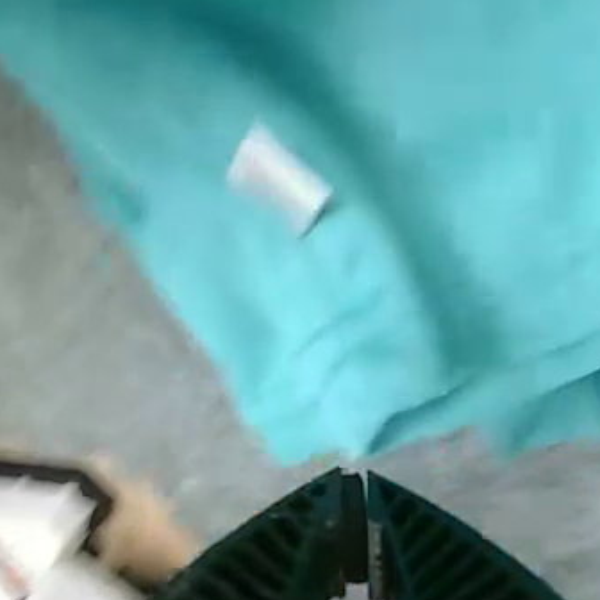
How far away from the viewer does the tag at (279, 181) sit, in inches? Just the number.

6.1

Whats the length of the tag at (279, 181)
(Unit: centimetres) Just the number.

2.0

